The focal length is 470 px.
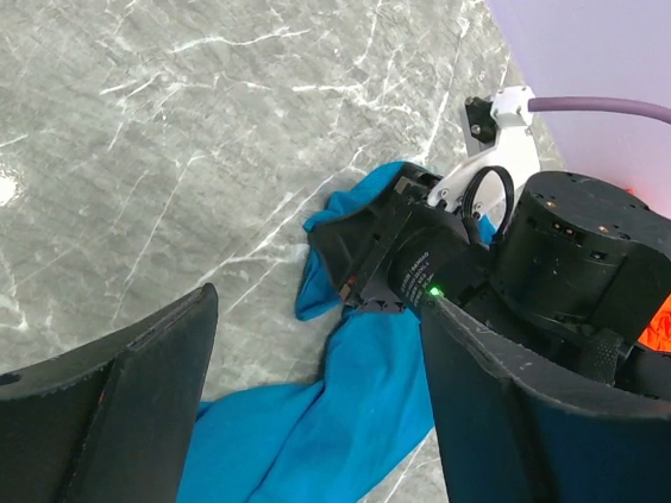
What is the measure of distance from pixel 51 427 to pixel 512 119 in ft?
0.827

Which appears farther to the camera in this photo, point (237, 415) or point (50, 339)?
point (237, 415)

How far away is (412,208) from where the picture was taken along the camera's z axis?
0.880 ft

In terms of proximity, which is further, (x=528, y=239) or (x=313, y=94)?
(x=313, y=94)

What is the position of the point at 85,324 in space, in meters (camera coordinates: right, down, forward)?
(-0.144, 0.042, 0.267)

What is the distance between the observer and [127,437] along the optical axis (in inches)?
3.50

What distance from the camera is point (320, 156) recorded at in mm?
392

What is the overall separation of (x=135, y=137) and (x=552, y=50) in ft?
1.841

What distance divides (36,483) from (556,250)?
18.4cm

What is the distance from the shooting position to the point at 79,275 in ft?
0.872

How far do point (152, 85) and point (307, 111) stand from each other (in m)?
0.129

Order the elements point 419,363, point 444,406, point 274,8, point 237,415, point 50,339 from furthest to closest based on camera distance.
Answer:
1. point 419,363
2. point 274,8
3. point 237,415
4. point 50,339
5. point 444,406

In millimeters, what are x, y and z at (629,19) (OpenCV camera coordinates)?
(348, -275, 541)

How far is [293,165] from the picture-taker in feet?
1.224

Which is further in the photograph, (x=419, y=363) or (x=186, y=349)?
(x=419, y=363)

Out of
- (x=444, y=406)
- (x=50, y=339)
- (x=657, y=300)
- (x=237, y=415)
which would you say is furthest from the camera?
(x=237, y=415)

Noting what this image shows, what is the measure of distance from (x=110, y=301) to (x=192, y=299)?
0.174 metres

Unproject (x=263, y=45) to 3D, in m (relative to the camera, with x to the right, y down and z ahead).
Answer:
(-0.055, -0.158, 0.354)

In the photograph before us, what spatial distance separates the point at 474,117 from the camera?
0.269 meters

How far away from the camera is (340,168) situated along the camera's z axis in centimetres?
40.9

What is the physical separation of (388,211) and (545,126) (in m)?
0.544

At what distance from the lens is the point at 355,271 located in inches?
11.96

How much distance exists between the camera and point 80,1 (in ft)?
0.875
